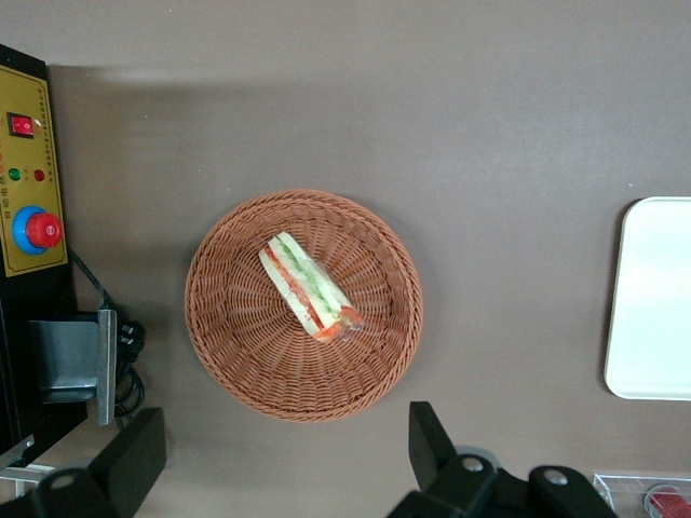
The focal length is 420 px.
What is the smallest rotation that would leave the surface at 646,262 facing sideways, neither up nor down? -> 89 deg.
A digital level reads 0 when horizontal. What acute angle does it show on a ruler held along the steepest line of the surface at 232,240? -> 60 deg.
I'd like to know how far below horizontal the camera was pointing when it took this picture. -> 80 deg.
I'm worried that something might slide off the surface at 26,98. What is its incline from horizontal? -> 86 deg.
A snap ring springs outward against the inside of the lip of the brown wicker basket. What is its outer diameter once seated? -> 27 centimetres.
